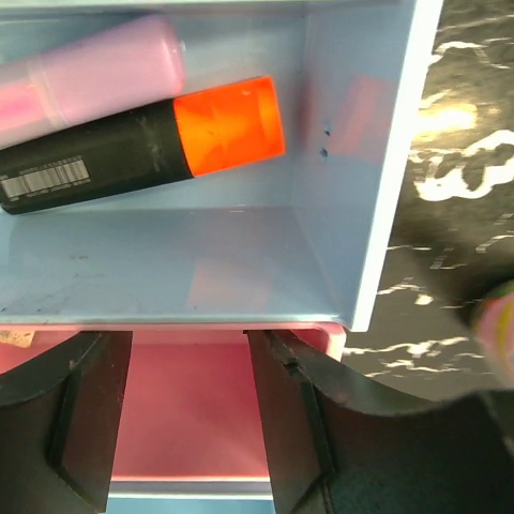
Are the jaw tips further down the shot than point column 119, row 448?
No.
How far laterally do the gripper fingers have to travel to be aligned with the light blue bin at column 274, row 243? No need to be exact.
From here, 3 cm right.
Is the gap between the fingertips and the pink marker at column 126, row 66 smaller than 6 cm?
No
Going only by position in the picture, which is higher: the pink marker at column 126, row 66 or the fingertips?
In the picture, the pink marker at column 126, row 66 appears higher than the fingertips.
